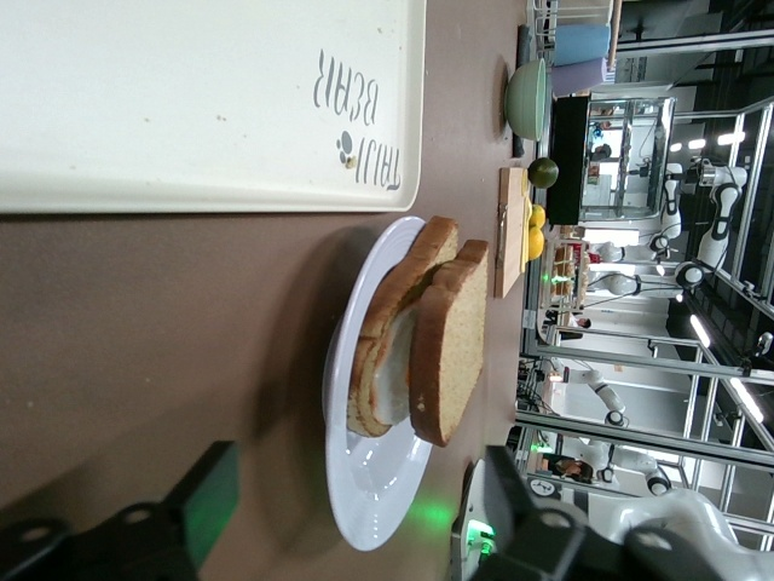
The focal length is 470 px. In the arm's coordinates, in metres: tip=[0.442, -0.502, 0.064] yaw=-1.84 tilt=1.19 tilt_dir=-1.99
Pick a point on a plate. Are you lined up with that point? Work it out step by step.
Plate: pixel (375, 492)
Going straight down, the gripper lands at: (200, 435)
Gap right in the image ≈ 0.124 m
Gap up in the image ≈ -0.104 m
Image right, in the arm's axes = (cos(yaw), sin(yaw)) = (cos(-1.84), sin(-1.84)) = (-0.266, -0.964)
Image up, in the arm's axes = (-sin(yaw), cos(yaw)) = (0.964, -0.266)
Move = gap right * image right + gap up * image up = 0.124 * (-0.266, -0.964) + (-0.104) * (0.964, -0.266) = (-0.133, -0.092) m
New position = tip + move = (0.442, -0.502) + (-0.133, -0.092) = (0.309, -0.594) m
Length of the move = sqrt((-0.133)^2 + (-0.092)^2) = 0.162 m
Lined up (within 0.02 m)? 0.162 >= 0.02, so no
